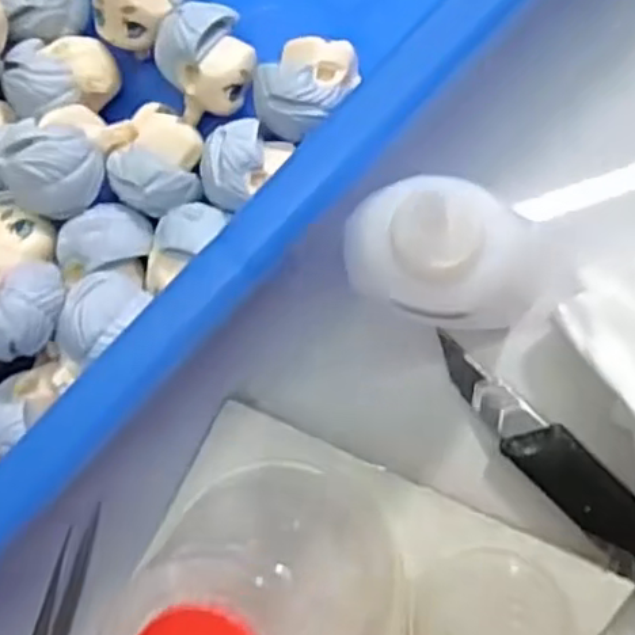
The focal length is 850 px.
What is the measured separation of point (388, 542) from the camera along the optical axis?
0.21 m

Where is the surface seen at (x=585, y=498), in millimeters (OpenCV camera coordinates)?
(65, 43, 204)

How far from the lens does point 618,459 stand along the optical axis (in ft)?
0.67

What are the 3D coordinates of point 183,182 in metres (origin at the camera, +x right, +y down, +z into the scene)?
(-0.032, -0.034, 0.210)

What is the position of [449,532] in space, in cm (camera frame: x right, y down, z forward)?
(3.3, 5.2, 21.0)

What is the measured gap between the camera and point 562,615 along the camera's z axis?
20.3cm

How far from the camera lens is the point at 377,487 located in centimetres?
21.2

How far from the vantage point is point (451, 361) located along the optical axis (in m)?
0.22

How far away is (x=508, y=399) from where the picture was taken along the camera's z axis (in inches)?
8.33

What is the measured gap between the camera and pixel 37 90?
21.4 centimetres

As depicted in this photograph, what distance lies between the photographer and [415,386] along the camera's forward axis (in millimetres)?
218

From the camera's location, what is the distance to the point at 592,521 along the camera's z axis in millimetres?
203
